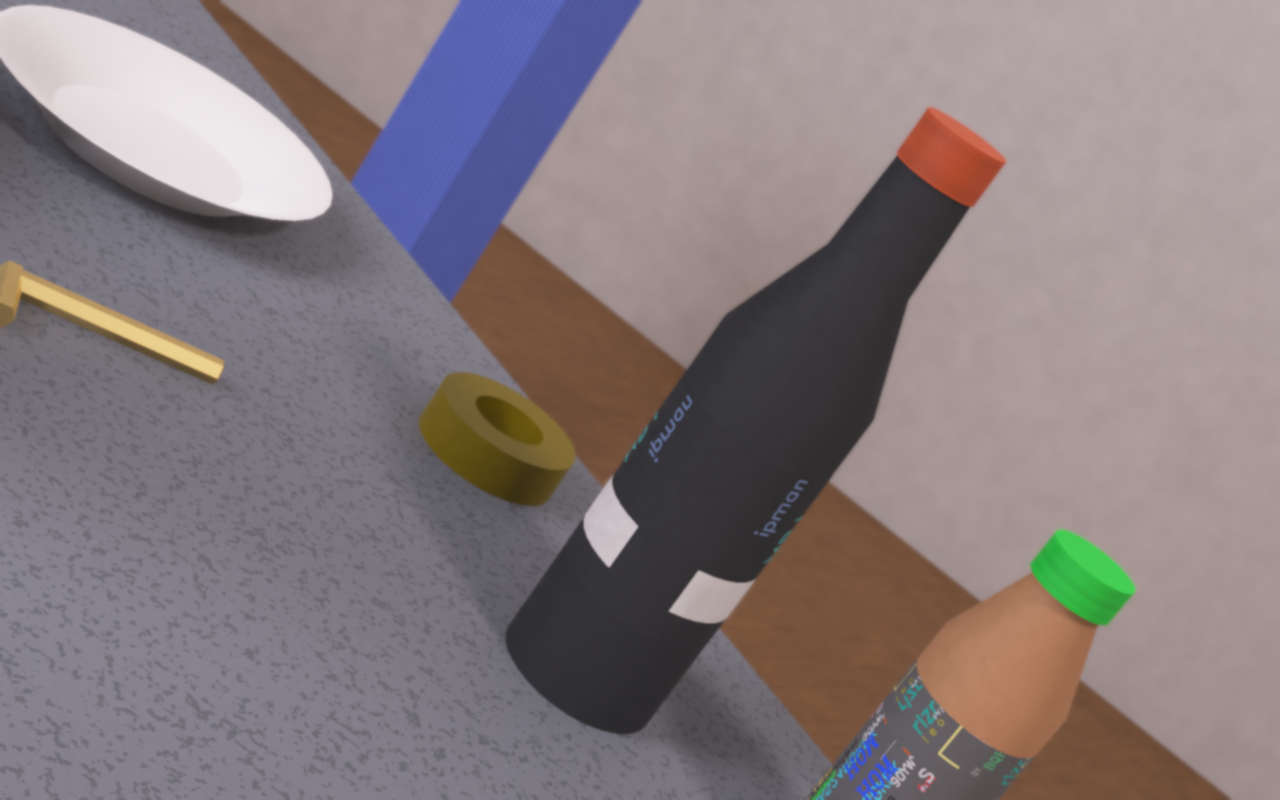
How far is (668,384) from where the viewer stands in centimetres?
365.5

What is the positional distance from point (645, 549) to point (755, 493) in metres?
0.042

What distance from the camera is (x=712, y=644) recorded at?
75.2 centimetres

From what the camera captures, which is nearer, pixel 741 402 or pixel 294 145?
pixel 741 402

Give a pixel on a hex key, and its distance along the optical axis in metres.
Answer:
(101, 322), 0.671 metres

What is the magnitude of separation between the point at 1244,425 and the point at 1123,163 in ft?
1.711

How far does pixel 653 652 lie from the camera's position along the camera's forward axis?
63.4 cm

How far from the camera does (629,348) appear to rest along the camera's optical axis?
369.9 centimetres

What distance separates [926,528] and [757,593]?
2.326 feet

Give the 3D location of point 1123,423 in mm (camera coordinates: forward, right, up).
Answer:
(3507, 893, -43)

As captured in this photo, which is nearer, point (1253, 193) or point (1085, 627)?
point (1085, 627)

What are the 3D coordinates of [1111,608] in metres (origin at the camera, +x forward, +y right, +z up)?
(0.577, 0.143, -0.063)

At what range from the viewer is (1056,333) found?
352.6 centimetres

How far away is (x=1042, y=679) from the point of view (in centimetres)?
57.9

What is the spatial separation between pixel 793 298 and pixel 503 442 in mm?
185

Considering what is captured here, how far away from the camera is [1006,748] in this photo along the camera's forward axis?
1.918ft

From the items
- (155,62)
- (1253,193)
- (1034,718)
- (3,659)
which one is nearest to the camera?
(3,659)

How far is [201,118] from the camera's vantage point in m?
0.885
